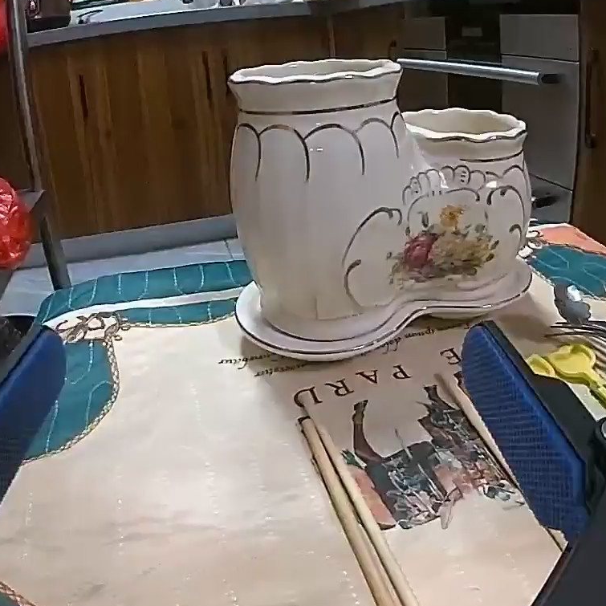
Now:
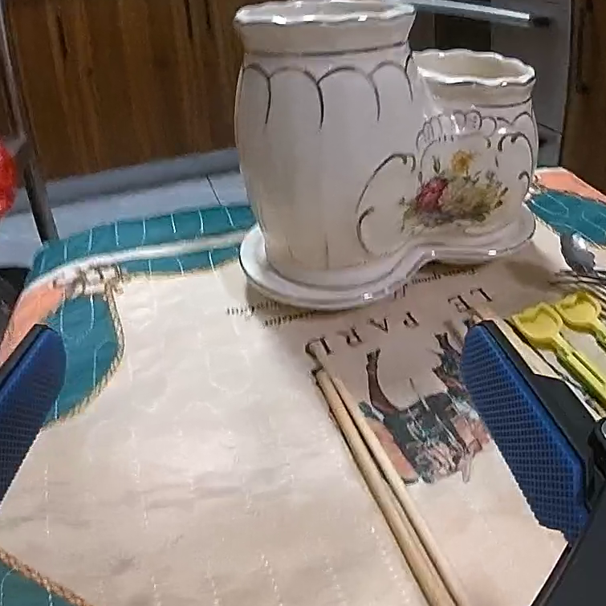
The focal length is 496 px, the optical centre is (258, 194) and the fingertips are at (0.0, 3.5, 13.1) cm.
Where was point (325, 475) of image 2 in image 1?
[302, 518]
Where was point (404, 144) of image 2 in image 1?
[390, 198]
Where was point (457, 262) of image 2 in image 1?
[450, 316]
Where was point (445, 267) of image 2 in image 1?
[438, 322]
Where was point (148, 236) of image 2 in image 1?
[150, 288]
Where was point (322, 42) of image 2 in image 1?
[309, 100]
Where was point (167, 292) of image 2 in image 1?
[164, 341]
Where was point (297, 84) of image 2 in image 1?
[285, 141]
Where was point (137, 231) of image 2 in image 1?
[139, 282]
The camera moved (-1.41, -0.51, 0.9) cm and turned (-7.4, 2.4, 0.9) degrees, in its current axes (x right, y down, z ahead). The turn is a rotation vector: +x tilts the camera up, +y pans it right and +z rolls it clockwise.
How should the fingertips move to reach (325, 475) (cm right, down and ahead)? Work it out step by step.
Same point in image 1: (302, 518)
Lens distortion: too large to triangulate
Estimated depth ≈ 16.5 cm
Right of the camera ≈ 2.6 cm
Down from the camera ≈ 10.7 cm
Offset = (right, down, depth) - fingertips = (2.6, 10.7, 16.5) - (0.0, 3.5, 13.1) = (2.6, 7.2, 3.4) cm
Between the fingers? no
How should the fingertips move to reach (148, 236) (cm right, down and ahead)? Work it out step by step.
Same point in image 1: (150, 288)
Lens distortion: too large to triangulate
Estimated depth ≈ 31.6 cm
Right of the camera = (x - centre x) × depth / focal length = (148 - 258) × 31.6 / 496 = -7.0 cm
Down from the camera = (y - centre y) × depth / focal length = (236 - 194) × 31.6 / 496 = 2.7 cm
Offset = (right, down, depth) - fingertips = (-7.0, 2.7, 31.6) - (0.0, 3.5, 13.1) = (-7.0, -0.8, 18.5) cm
Between the fingers? no
